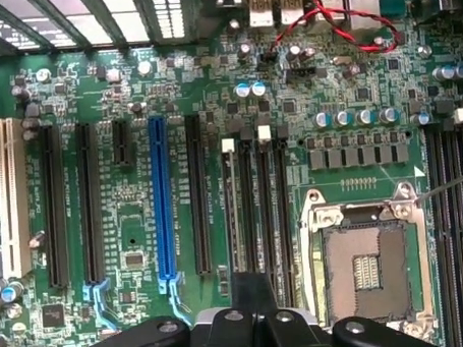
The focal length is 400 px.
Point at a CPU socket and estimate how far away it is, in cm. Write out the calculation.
Location: (364, 269)
Edge pixels: (302, 269), (429, 260)
Apparent span = sqrt((429 - 302)**2 + (269 - 260)**2) = 127 px
True span ~ 7.8 cm
Distance = focal length * true span / apparent span = 400 * 7.8 / 127 = 24.6 cm
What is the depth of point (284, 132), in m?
0.219
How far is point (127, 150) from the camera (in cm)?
22.3
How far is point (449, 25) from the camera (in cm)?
24.8
